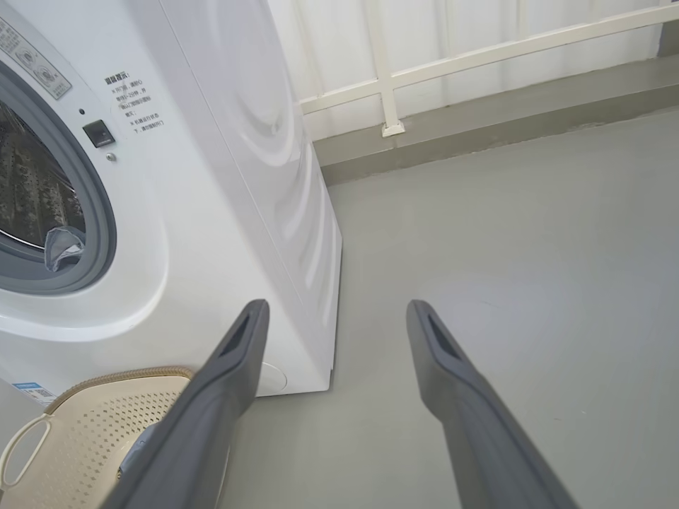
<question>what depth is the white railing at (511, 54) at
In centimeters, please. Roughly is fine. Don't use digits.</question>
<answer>Ninety-six centimetres.</answer>
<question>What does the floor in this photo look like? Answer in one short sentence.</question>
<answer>The floor is smooth, plain and grey.</answer>
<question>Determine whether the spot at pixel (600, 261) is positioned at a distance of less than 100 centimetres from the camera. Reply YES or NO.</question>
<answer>YES.</answer>
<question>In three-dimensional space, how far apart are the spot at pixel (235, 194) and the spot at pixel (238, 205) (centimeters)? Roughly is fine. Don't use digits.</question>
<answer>One centimetre.</answer>
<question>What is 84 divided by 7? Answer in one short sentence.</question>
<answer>84 divided by 7 is 12.</answer>
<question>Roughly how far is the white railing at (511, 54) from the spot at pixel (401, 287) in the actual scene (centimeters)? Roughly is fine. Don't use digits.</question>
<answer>Seventy-six centimetres.</answer>
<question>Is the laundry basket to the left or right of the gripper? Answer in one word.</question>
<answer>Left</answer>
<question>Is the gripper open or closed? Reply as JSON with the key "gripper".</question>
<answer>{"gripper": "open"}</answer>
